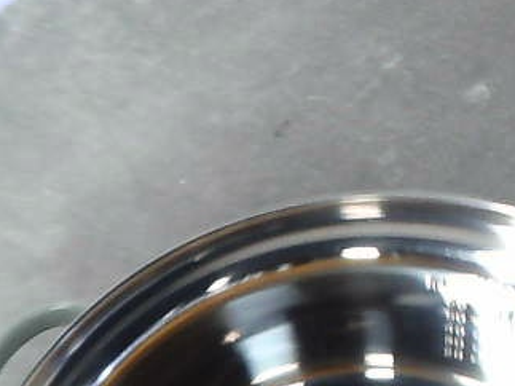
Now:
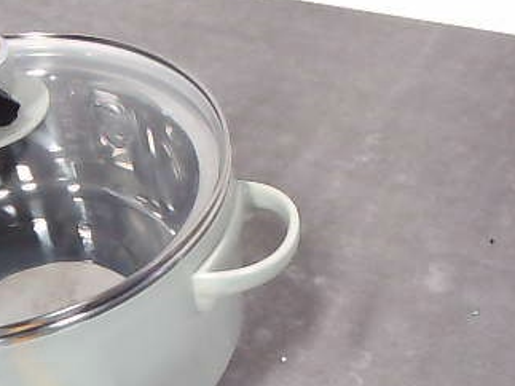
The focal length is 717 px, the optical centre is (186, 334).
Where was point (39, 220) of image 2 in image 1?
out of view
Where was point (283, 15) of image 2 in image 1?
out of view
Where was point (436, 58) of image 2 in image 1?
out of view
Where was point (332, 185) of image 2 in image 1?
out of view
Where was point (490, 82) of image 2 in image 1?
out of view
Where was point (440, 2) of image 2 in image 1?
out of view
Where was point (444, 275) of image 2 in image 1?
out of view
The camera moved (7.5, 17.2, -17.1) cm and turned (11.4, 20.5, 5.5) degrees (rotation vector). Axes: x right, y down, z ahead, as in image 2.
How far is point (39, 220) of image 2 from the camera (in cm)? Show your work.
In image 1: out of view, so can't triangulate
Depth by eye ≈ 46.6 cm
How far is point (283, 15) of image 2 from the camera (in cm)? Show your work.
In image 1: out of view, so can't triangulate
Depth by eye ≈ 70.6 cm
